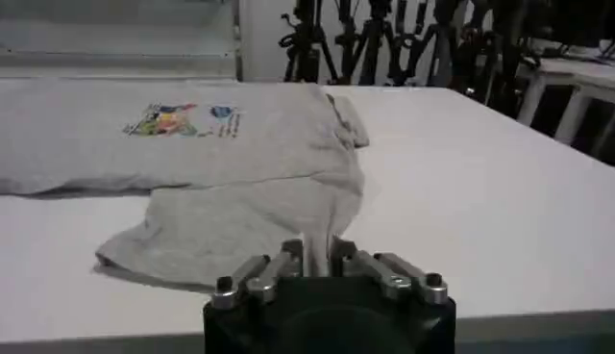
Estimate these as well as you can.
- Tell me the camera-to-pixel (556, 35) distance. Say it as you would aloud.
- One hundred seventeen centimetres
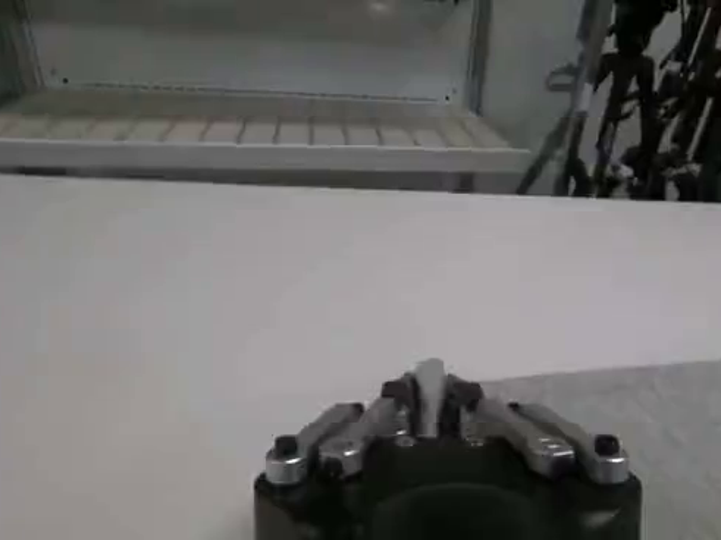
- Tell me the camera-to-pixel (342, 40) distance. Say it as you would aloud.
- One hundred four centimetres
